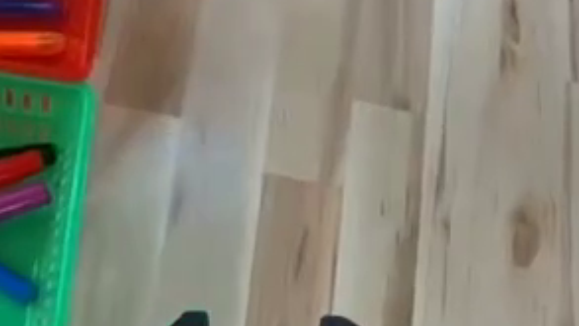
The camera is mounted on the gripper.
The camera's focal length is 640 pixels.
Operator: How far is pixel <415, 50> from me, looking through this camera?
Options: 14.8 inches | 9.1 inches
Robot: 14.8 inches
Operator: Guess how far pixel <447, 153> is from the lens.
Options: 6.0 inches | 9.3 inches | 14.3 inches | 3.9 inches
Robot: 14.3 inches
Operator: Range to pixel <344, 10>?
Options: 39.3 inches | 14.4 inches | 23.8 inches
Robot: 14.4 inches
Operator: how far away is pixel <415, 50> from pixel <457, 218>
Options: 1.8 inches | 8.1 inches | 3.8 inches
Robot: 3.8 inches
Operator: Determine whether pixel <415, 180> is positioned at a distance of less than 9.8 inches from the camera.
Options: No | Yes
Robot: No
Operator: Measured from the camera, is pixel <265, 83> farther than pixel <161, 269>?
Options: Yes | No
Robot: Yes
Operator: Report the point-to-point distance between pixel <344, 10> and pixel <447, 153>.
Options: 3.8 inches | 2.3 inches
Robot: 3.8 inches
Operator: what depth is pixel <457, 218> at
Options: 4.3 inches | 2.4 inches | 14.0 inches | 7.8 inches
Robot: 14.0 inches
